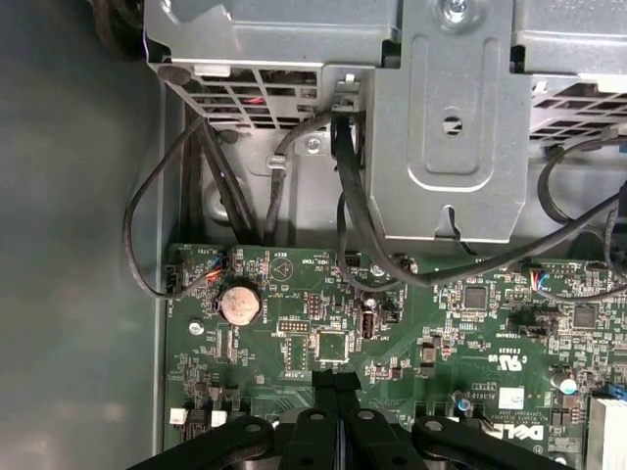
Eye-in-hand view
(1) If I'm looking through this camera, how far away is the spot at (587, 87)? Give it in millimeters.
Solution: 132 mm
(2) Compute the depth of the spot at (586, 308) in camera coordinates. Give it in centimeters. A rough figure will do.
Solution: 20 cm
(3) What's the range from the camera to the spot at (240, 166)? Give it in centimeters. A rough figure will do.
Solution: 22 cm
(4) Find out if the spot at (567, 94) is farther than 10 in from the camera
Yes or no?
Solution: no
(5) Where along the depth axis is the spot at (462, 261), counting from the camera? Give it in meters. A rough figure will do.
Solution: 0.20 m
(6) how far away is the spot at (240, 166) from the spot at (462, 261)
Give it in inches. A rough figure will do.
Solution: 5 in
